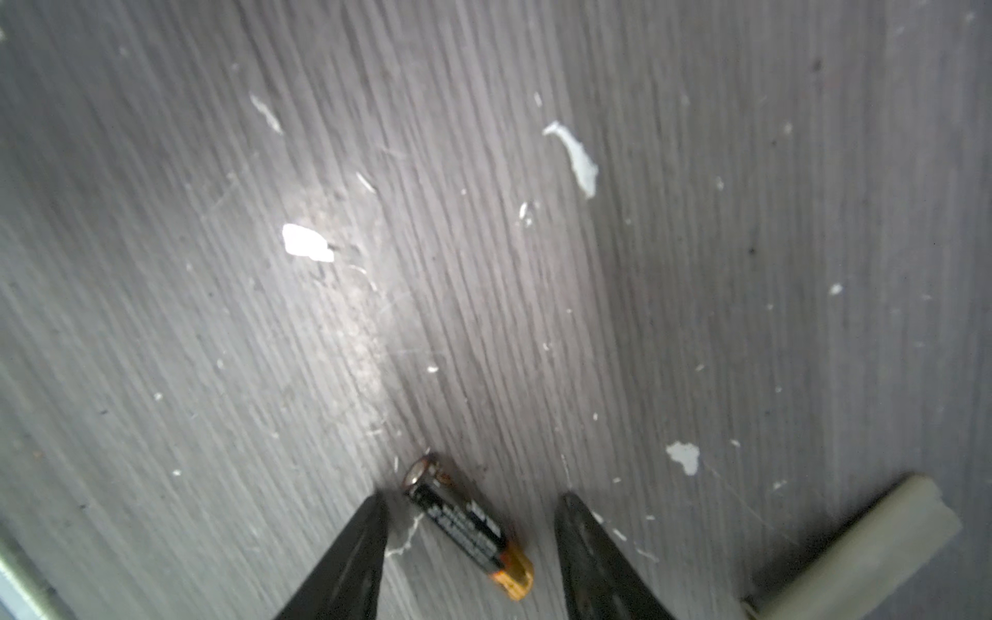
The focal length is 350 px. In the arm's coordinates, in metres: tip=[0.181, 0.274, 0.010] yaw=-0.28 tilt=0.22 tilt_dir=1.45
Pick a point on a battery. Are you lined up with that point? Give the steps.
Battery: at (466, 528)
Going straight down, the gripper lands at: (470, 511)
Error right in the picture ≈ -0.001 m
Error up in the picture ≈ 0.002 m
Picture right, in the arm's axes = (cos(yaw), sin(yaw)) = (cos(-0.28), sin(-0.28)) = (0.961, -0.276)
Picture up, in the arm's axes = (-sin(yaw), cos(yaw)) = (0.276, 0.961)
Move = error right · picture right + error up · picture up = -0.001 · (0.961, -0.276) + 0.002 · (0.276, 0.961) = (0.000, 0.002) m
Target = tip + move = (0.181, 0.274) + (0.000, 0.002) = (0.181, 0.276) m
Length of the move = √(0.000² + 0.002²) = 0.002 m
Lined up (within 0.02 m)? 0.002 < 0.02, so yes
